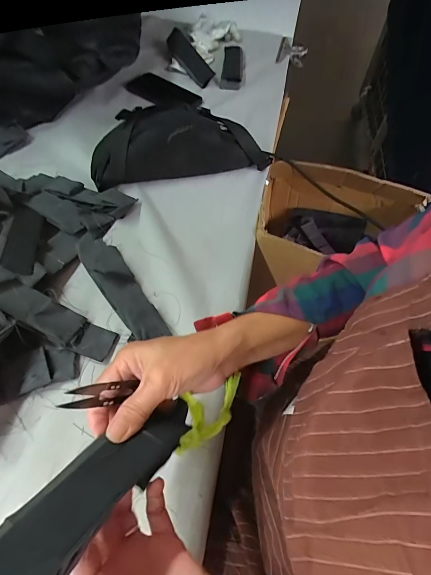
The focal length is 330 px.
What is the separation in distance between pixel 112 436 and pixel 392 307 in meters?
0.219

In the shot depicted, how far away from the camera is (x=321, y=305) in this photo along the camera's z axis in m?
0.323

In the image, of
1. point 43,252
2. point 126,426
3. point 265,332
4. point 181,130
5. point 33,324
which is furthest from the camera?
point 181,130

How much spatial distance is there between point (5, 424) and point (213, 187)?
0.454 m

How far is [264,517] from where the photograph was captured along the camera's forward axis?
350mm

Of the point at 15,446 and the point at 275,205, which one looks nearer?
the point at 15,446

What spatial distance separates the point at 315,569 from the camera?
0.617 feet

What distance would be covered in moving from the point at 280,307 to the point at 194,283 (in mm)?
200

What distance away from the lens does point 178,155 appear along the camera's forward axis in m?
0.581

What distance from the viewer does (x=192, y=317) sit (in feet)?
1.522

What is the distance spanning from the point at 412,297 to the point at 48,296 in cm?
41.8

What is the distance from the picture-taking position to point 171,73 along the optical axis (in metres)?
0.758

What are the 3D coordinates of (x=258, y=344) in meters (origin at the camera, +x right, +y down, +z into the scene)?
(0.039, 0.051, 0.299)

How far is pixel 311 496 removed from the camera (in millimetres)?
197

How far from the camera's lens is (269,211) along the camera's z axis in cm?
104.0

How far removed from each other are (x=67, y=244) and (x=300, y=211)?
2.444 ft

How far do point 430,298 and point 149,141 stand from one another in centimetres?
50.6

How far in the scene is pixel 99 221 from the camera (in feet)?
1.720

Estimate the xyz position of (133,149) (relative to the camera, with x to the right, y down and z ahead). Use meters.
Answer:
(-0.138, -0.233, 0.558)

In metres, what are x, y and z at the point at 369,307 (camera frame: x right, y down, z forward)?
(0.115, 0.015, 0.247)

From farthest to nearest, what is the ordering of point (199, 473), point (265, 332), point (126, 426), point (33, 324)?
point (33, 324)
point (199, 473)
point (265, 332)
point (126, 426)

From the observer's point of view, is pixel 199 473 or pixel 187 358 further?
pixel 199 473
